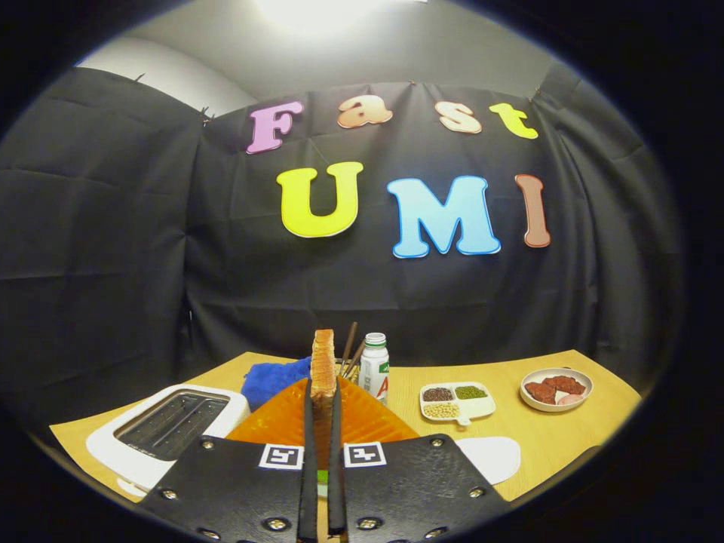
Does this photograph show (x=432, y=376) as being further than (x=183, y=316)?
No

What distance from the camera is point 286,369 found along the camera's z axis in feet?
1.666

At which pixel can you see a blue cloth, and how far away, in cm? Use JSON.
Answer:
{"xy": [272, 381], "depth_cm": 46.1}

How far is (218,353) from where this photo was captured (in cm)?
88.2

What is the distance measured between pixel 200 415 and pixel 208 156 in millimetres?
1253

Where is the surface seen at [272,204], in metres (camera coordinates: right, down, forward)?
(-0.329, -0.294, 0.859)

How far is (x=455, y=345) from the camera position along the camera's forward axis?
2.496 ft

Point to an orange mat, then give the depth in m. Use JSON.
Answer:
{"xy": [287, 418], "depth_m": 0.085}

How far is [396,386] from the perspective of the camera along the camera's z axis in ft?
1.813

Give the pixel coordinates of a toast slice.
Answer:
(323, 364)

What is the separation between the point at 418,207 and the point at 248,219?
24.84 inches

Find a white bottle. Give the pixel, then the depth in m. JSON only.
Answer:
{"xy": [374, 366], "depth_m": 0.408}

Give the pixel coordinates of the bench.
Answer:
(513, 430)

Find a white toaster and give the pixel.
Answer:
(167,426)

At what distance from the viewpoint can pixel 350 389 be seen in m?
0.120

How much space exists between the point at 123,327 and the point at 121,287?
180mm

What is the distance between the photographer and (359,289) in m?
0.807

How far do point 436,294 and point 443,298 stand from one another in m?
0.027

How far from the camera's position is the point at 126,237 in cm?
60.8

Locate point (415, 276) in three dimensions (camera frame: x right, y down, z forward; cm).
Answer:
(17.4, 1.7, 78.2)

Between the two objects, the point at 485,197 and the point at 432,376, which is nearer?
the point at 432,376

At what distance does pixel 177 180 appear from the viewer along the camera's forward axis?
831mm
